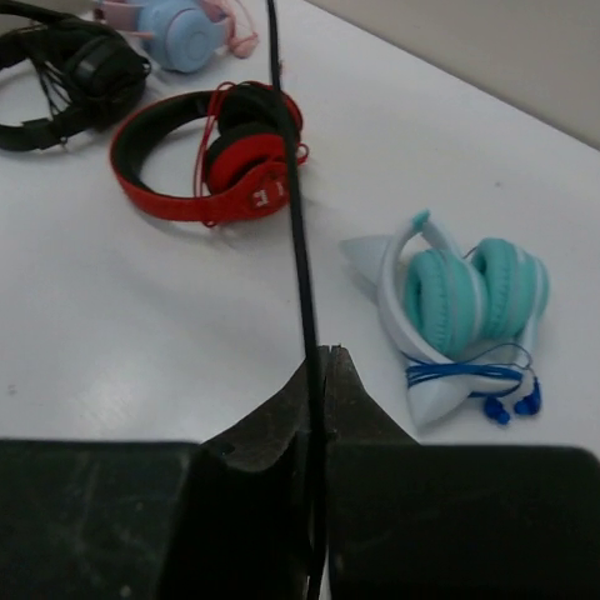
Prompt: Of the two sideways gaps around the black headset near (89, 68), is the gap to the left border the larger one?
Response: no

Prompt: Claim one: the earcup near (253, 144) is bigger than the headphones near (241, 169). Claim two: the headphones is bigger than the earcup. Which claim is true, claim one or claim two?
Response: claim two

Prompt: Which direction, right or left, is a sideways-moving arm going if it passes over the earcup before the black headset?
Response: left

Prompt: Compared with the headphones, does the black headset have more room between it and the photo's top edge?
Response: no

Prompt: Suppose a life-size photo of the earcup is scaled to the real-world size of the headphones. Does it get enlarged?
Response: yes

